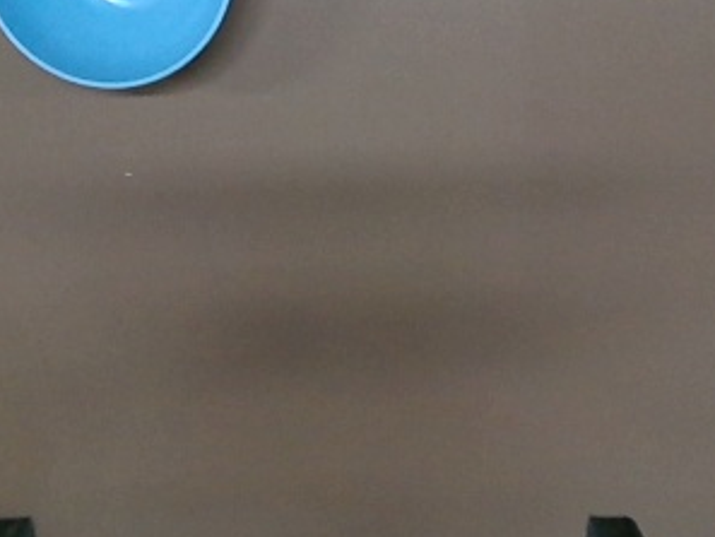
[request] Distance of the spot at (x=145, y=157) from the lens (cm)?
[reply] 55.5 centimetres
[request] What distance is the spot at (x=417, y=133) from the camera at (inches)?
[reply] 21.6 inches
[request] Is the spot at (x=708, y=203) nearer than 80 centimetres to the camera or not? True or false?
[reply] true
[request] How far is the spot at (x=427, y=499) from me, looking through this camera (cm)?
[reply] 61.7 centimetres
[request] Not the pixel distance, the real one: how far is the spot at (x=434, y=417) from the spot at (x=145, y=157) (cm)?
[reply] 24.1 centimetres
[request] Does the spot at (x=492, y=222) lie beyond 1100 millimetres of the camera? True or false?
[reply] false
